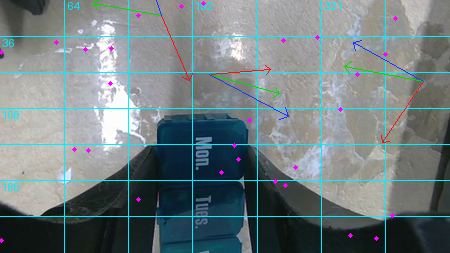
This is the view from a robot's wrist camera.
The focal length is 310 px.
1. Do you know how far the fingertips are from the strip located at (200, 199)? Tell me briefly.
2.2 cm, roughly.
